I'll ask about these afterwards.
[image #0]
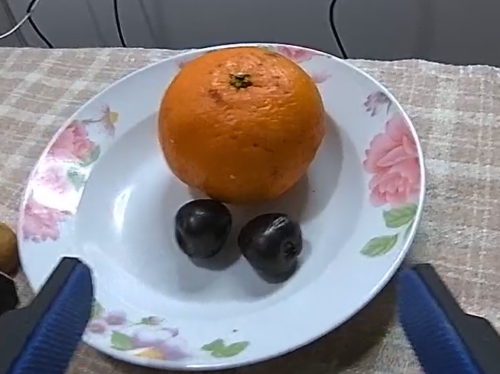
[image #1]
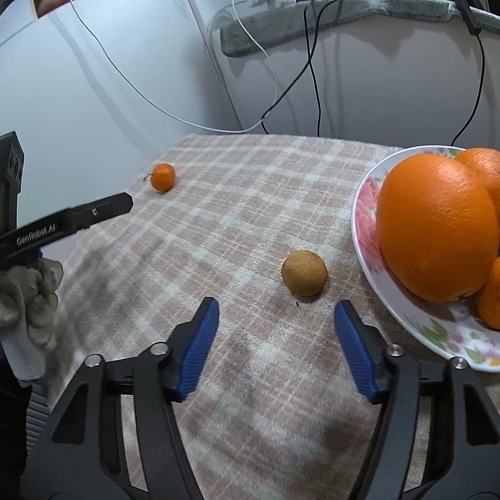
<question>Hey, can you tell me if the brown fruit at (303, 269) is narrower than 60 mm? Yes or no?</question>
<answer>Yes</answer>
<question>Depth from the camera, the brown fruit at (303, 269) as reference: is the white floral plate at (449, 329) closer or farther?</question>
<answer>Closer</answer>
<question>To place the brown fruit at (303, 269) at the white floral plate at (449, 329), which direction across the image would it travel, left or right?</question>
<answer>Right</answer>
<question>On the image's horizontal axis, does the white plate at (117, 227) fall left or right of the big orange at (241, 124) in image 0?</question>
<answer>Left</answer>
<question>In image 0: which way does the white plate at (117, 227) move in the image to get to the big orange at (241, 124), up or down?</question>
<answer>Up</answer>
